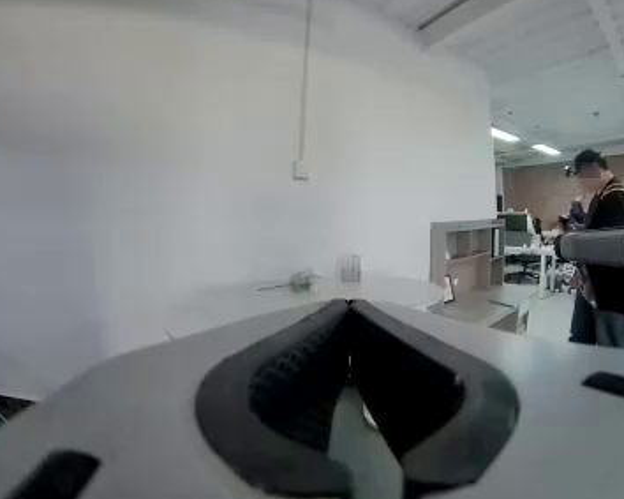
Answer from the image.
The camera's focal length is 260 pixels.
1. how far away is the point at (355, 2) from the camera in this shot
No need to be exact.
1.3 meters
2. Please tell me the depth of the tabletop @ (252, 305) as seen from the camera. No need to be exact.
1.1 meters
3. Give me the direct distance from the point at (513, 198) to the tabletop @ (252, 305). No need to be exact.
6.2 meters
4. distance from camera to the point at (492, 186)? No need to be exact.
2.1 meters
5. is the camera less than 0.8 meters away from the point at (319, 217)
no
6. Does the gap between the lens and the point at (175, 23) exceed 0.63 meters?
yes
